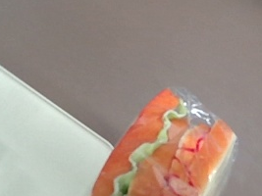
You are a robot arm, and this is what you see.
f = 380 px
Are the camera and point (190, 14) separated by more than 0.3 m?

yes

Where along the depth axis is point (251, 43), counting from the camera? Tell me briefly.

Close to 0.548 m.

I need the actual distance from point (58, 17) to point (156, 26), not the on-screen one. Tell me briefly.

Around 0.147 m, point to point.

At what distance from the camera does point (97, 139) appear? Answer in a sentence.

It's roughly 0.548 m from the lens.

